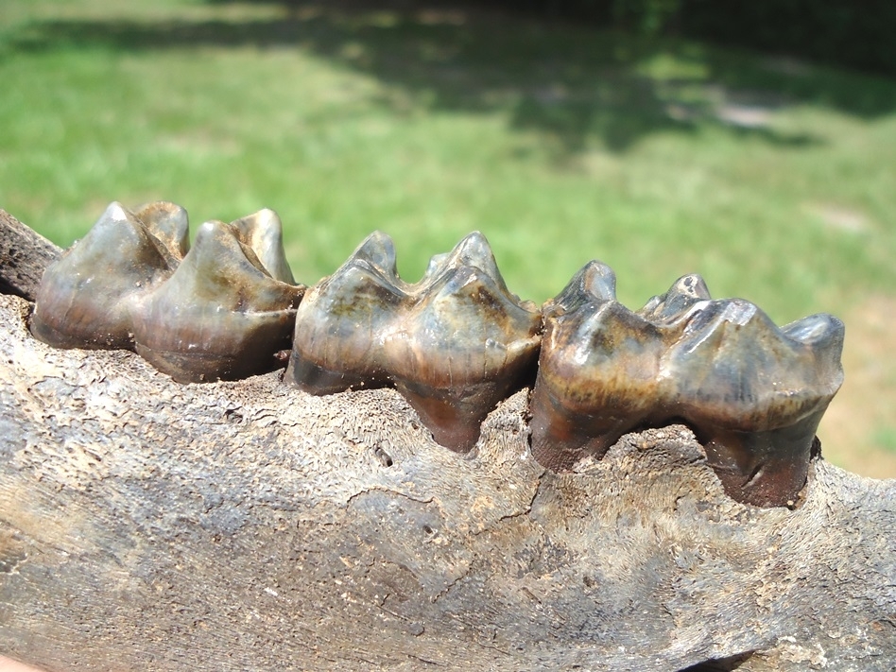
The z-distance from the camera to the tooth row at <456, 344> is 10.8 centimetres.
Looking through the camera, the surface at <123, 396> is about 11.2 centimetres away.
In this image, the depth of the surface at <257, 480> is roughly 11.0 centimetres.
Seen from the camera, the surface at <70, 344> lies at a depth of 11.4 centimetres.
The surface at <445, 384> is at a depth of 11.0 centimetres.
